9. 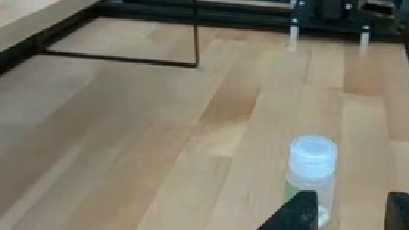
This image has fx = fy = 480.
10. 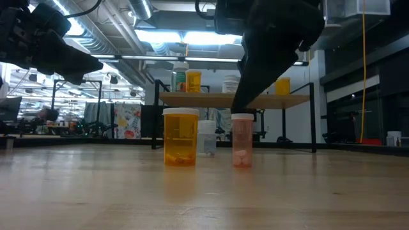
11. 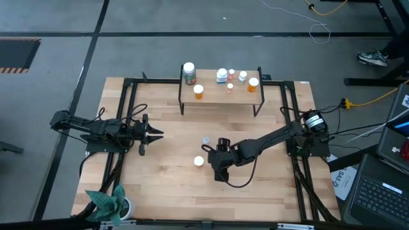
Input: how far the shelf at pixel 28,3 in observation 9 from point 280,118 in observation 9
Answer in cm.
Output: Roughly 24.7 centimetres in a straight line.
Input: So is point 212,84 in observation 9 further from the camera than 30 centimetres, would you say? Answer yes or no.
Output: Yes.
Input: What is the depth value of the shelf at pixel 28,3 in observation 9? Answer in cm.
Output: About 29.9 centimetres from the camera.
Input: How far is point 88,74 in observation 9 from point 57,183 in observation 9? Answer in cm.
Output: 20.3 centimetres or so.
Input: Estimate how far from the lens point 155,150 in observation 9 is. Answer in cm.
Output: Close to 42.0 centimetres.
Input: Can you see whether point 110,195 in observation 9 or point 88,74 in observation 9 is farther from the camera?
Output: Point 88,74 in observation 9 lies farther out.
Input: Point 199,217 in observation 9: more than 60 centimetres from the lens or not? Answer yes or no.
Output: No.
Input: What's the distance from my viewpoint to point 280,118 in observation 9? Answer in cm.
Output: I'd say 46.5 centimetres.
